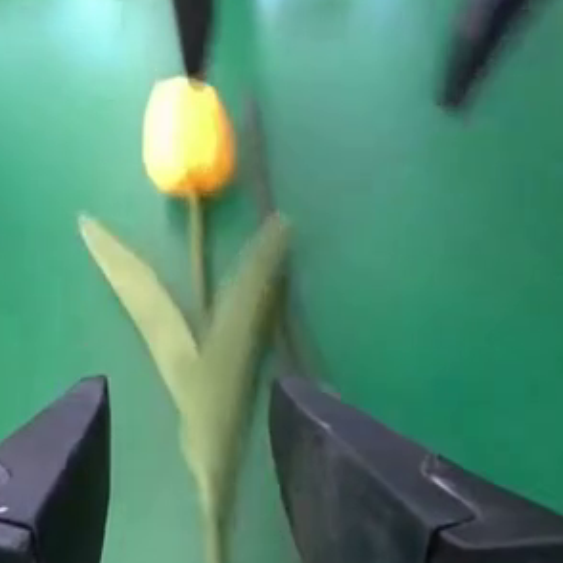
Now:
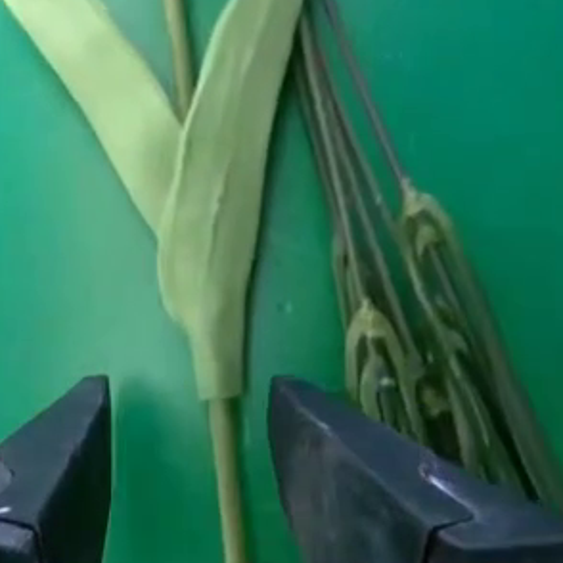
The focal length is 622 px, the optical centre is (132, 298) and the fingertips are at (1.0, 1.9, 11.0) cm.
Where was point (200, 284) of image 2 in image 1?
[208, 439]
